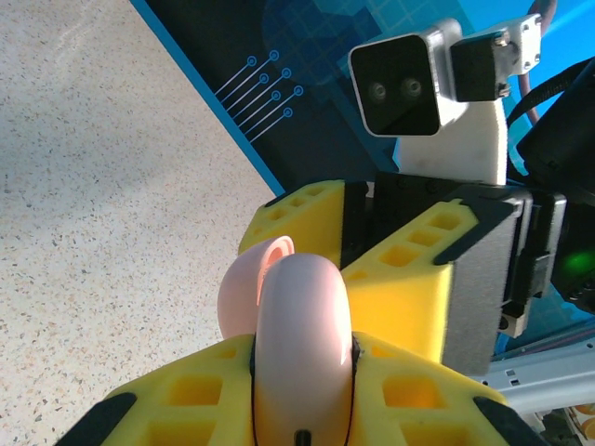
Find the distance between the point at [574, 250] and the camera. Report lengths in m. 0.212 metres.
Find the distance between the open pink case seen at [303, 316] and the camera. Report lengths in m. 0.071 metres.
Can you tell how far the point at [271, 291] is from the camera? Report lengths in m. 0.076 metres.
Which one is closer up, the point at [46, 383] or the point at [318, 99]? The point at [46, 383].
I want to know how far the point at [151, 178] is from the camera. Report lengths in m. 0.419 metres.
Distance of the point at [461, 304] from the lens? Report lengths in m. 0.107 metres.
